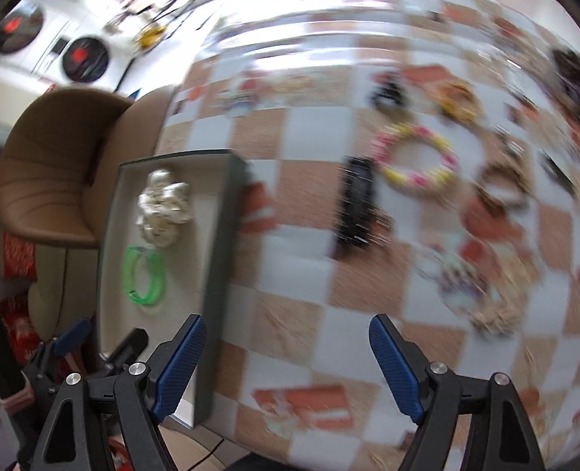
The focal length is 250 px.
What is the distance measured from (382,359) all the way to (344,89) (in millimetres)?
238

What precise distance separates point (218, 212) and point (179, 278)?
98mm

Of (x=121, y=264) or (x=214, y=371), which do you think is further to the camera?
(x=121, y=264)

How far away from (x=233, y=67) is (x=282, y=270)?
0.271 m

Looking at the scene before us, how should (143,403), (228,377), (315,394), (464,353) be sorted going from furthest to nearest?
(228,377) > (315,394) > (464,353) > (143,403)

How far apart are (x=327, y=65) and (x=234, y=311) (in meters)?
0.278

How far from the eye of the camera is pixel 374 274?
0.186m

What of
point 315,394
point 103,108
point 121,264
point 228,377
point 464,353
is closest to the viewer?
point 464,353

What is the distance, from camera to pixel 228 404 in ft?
0.687

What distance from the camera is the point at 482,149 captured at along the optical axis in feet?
0.538

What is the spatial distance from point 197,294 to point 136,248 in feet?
0.357

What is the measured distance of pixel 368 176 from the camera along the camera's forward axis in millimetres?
195

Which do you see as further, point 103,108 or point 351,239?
point 103,108

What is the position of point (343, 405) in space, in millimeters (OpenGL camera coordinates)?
(48, -149, -176)

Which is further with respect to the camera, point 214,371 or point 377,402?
point 214,371

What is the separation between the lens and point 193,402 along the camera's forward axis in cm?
18.7

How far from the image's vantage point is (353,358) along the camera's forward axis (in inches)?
7.14

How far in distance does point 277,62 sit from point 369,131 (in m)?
0.152

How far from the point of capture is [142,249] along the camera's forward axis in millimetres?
257

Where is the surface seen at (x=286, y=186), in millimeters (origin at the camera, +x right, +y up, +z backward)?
(-3, 45, -221)

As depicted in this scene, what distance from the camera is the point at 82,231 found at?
54.0 centimetres

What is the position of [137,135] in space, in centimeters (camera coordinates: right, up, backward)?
(-38.7, 26.6, -50.9)

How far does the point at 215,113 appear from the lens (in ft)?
0.868
